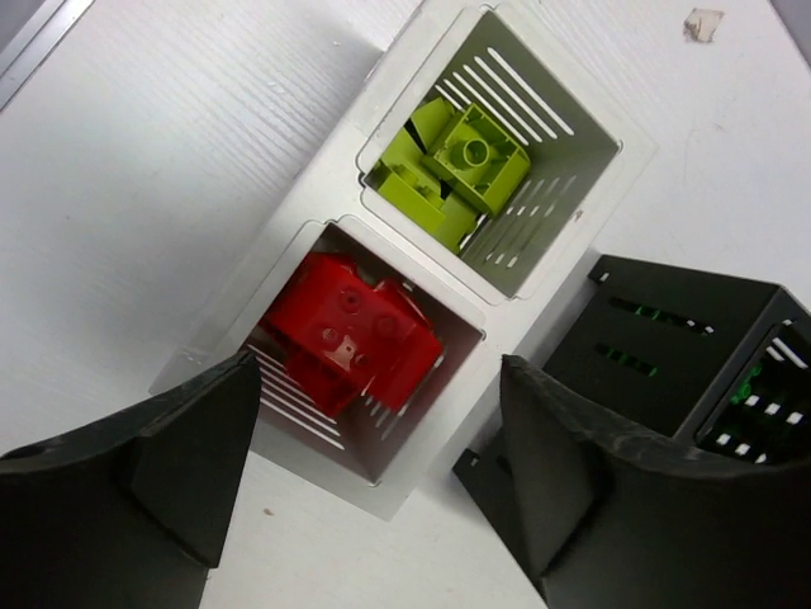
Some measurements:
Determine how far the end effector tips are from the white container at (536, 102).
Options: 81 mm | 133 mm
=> 133 mm
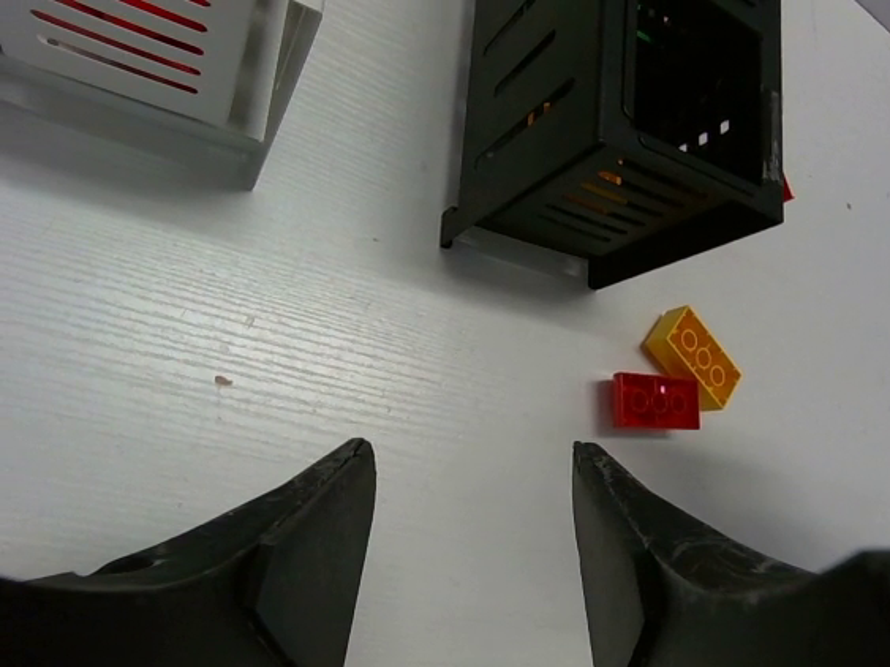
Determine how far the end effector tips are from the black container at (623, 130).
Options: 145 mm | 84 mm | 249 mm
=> 145 mm
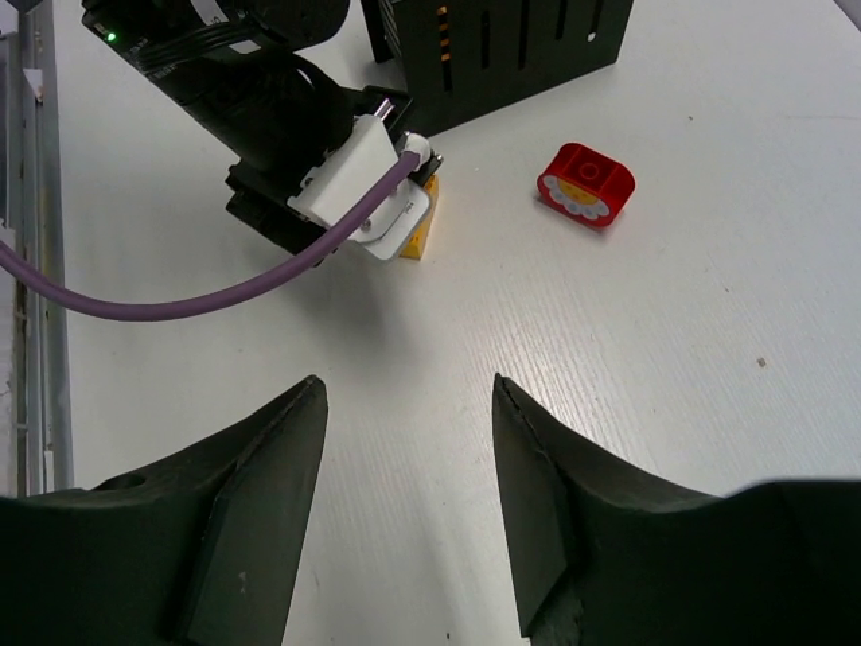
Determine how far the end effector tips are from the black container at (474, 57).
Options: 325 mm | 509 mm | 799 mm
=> 325 mm
